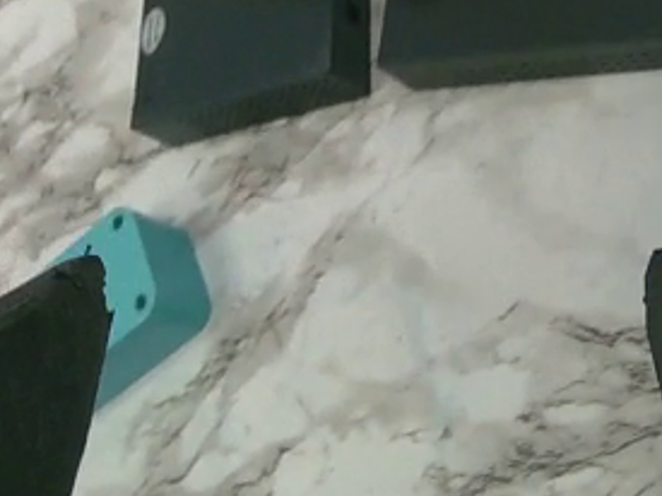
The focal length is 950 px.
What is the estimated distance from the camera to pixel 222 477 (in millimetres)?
351

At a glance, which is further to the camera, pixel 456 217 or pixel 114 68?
pixel 114 68

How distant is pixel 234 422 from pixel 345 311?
60 millimetres

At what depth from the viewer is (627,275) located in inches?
10.87

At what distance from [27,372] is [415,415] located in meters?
0.20

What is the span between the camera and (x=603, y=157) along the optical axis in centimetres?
28.8

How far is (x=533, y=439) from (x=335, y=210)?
111 millimetres

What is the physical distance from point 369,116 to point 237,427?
0.12 meters

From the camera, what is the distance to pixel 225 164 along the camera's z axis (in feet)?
1.26

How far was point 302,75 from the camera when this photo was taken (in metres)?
0.34

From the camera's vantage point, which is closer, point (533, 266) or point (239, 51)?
point (533, 266)

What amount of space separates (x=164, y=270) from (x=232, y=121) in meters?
0.06

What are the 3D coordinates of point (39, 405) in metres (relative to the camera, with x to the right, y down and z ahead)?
(-0.038, 0.020, 0.129)

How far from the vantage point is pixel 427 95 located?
33.3 cm

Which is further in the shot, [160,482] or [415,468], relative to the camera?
[160,482]

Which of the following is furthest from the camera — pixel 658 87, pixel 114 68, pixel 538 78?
pixel 114 68

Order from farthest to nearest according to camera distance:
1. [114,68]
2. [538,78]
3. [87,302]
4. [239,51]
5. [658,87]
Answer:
[114,68] → [239,51] → [538,78] → [658,87] → [87,302]

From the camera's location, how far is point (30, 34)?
19.17 inches

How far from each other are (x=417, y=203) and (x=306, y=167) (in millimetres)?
53

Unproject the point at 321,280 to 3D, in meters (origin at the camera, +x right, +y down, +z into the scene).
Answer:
(-0.003, 0.011, 0.343)

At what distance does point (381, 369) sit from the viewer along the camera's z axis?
32.1cm

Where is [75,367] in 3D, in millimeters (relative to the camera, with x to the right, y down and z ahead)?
(-36, 17, 142)

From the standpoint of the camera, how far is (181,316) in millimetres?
361
